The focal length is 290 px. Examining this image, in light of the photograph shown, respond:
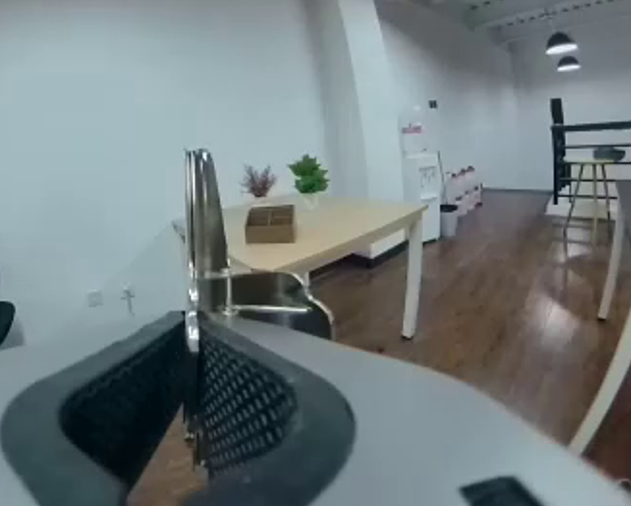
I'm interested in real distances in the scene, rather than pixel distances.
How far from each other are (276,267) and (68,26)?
1.670 m

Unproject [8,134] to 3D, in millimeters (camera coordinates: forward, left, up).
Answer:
(818, 1490, 517)

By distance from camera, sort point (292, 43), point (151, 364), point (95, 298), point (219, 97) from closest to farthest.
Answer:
point (151, 364)
point (95, 298)
point (219, 97)
point (292, 43)

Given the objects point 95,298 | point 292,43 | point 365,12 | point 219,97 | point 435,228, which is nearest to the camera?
point 95,298

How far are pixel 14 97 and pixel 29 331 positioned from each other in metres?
1.359

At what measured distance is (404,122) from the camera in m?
2.665

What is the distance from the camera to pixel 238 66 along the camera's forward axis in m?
1.623

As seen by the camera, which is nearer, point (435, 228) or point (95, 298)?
point (95, 298)

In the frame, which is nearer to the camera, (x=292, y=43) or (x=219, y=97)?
(x=219, y=97)

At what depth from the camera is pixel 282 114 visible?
1.953 metres

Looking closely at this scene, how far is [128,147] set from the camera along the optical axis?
1.289 metres

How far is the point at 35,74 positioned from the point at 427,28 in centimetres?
420.4

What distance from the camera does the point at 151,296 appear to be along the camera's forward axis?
5.344 feet

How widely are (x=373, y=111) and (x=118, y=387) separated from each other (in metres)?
2.506

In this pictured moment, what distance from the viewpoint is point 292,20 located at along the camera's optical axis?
1836 millimetres

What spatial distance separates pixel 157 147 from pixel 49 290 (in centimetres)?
105.6

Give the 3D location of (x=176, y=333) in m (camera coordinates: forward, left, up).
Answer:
(0.098, 0.047, -0.031)

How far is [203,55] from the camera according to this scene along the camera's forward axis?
1.439m

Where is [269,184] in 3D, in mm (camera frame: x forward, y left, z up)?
(1645, 251, 384)

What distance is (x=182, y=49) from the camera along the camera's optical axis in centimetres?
133.5

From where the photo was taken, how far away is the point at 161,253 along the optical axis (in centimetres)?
159.8

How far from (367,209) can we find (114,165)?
136.4 centimetres

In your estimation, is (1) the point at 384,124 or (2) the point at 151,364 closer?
(2) the point at 151,364
